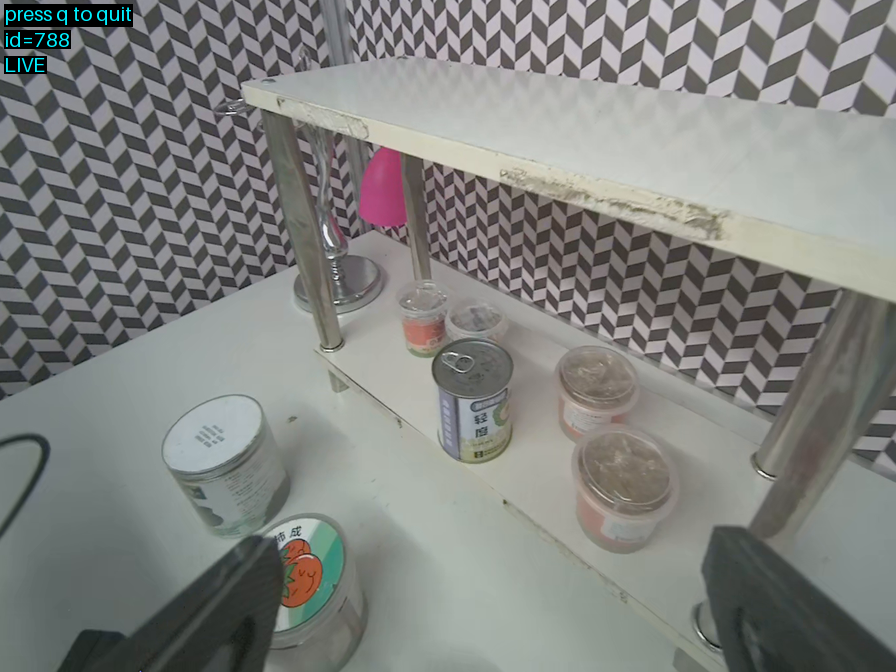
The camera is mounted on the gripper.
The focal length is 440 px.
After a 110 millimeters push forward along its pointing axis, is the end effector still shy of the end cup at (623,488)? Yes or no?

Yes.

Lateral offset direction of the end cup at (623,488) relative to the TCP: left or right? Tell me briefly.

Confirmed: right.

